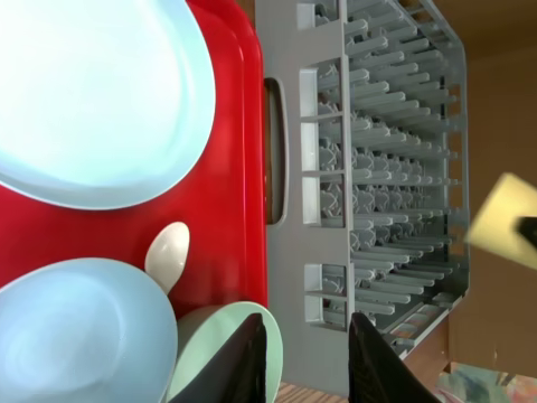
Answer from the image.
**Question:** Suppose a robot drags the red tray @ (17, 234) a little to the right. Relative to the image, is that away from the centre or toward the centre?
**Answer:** Toward the centre.

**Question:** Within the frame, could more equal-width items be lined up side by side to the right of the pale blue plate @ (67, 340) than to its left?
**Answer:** Yes.

